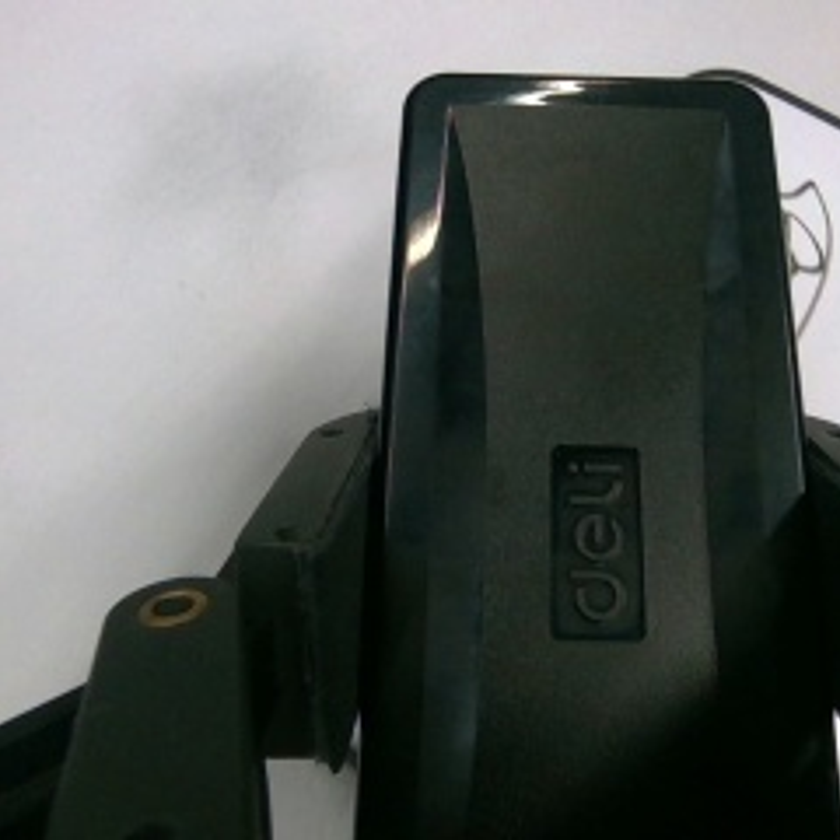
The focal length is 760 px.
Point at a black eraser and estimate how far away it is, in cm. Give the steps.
Position in the image: (586, 456)
Opposite edges: (386, 456), (799, 456)
Span in the image = 799 - 386 = 413 px
Physical span: about 4.4 cm
Depth = focal length * physical span / span in the image = 760 * 4.4 / 413 = 8.1 cm
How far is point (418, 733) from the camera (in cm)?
7.2
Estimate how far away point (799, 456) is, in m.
0.081
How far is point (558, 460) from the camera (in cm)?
7.9
